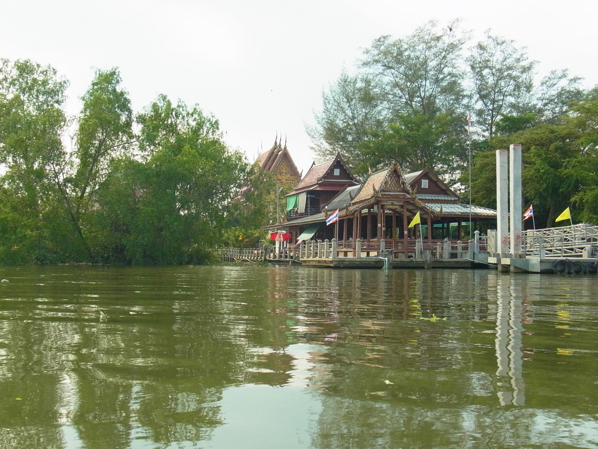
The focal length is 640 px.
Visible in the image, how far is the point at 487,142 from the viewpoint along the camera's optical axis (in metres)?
50.0

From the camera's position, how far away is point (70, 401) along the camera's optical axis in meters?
3.22

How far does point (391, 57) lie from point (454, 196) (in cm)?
2010

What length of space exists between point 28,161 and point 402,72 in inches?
1351

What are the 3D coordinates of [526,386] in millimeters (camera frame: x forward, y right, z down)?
(3727, 1315, 933)

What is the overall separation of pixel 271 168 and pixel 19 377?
241 feet

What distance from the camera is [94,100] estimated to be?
3597cm

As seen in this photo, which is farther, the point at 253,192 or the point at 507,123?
the point at 507,123

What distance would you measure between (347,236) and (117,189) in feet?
50.4

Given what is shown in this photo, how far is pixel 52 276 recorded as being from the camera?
59.8ft

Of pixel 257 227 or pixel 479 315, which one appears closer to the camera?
pixel 479 315

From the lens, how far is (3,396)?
3.32 meters

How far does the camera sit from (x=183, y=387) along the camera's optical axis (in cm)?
356

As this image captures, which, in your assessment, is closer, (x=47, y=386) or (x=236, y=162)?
(x=47, y=386)

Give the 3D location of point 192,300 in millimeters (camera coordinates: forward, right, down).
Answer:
(9445, -1562, 1117)

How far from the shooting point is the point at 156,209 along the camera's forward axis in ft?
115

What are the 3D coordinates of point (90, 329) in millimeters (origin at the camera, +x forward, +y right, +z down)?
(5891, -1902, 958)

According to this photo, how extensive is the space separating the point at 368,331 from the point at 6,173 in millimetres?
33108

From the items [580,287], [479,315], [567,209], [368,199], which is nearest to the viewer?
[479,315]

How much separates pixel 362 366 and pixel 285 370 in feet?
1.69

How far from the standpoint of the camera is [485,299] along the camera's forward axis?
10.7 m

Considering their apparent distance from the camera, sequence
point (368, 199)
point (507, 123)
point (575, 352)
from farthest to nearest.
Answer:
point (507, 123) → point (368, 199) → point (575, 352)

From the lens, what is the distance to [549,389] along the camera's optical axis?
368 centimetres
